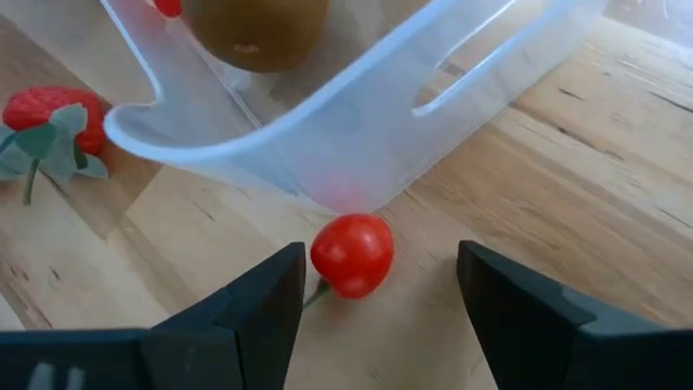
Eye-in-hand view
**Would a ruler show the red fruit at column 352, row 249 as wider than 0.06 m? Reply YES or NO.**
NO

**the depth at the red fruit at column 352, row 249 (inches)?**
About 3.8 in from the camera.

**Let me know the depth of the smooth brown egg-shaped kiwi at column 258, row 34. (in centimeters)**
The camera is 10.4 cm from the smooth brown egg-shaped kiwi at column 258, row 34.

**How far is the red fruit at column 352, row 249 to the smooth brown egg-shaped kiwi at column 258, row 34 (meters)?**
It's about 0.069 m.

